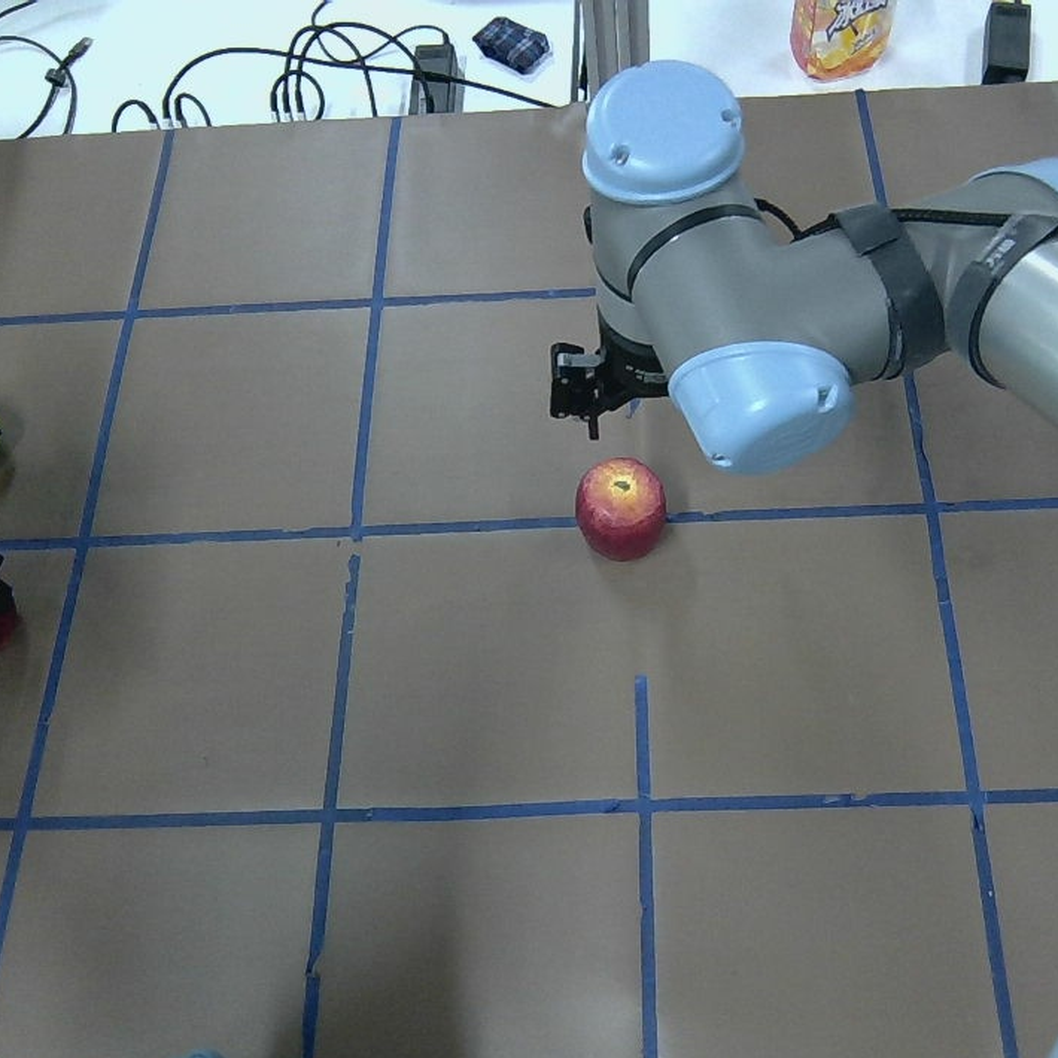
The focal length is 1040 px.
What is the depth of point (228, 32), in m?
1.275
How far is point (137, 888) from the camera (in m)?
0.777
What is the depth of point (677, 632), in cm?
83.7
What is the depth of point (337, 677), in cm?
83.9
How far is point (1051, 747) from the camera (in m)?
0.785
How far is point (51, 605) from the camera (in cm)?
87.6
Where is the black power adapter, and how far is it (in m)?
(1006, 45), 1.153 m
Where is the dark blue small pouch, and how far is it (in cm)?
(514, 46), 120.9 cm
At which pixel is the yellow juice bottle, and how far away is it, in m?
(830, 40), 1.149 m
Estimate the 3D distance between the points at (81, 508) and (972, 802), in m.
0.780
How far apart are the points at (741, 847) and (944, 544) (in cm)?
30.0
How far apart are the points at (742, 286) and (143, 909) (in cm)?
63.9
